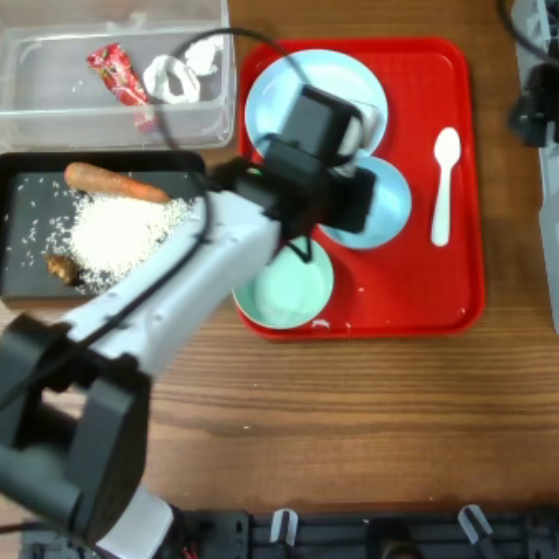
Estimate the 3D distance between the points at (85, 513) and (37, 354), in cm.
9.8
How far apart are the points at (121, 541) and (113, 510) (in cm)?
15.3
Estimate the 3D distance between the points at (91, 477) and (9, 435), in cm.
5.7
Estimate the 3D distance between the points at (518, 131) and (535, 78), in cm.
5.6
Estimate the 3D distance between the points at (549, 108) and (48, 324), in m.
0.425
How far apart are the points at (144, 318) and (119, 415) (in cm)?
6.8
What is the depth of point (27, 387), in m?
0.436
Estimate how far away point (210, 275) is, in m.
0.513
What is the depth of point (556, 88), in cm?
62.5
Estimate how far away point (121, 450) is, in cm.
43.1
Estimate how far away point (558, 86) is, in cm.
62.0
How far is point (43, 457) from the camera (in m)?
0.451
